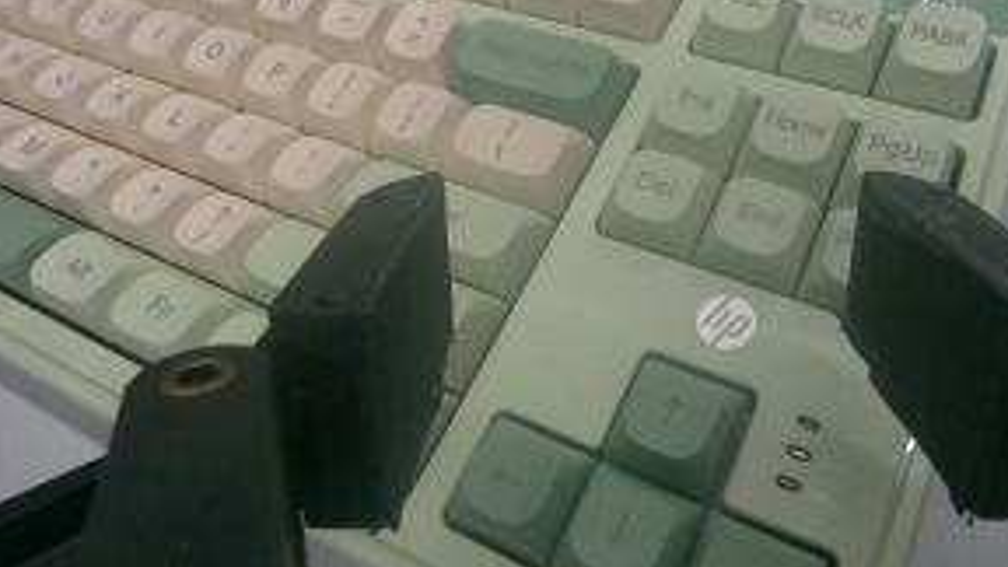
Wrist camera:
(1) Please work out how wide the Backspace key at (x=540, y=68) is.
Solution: about 0.7 inches
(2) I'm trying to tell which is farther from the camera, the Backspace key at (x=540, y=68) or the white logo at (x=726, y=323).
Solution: the Backspace key
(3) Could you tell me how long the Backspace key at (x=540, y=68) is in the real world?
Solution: about 1.5 inches
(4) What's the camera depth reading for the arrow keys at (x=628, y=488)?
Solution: about 4.4 inches
